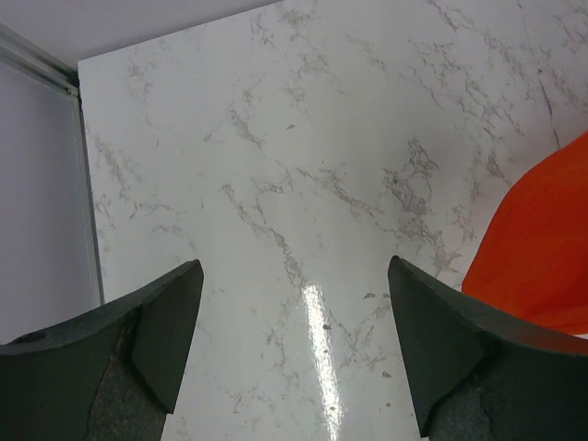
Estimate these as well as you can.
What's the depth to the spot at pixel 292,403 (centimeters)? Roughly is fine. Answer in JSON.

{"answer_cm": 43}

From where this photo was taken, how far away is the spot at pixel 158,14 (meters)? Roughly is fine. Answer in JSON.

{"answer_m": 0.47}

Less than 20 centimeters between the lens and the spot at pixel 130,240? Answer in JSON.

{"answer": false}

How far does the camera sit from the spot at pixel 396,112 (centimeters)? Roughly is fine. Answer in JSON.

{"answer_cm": 44}

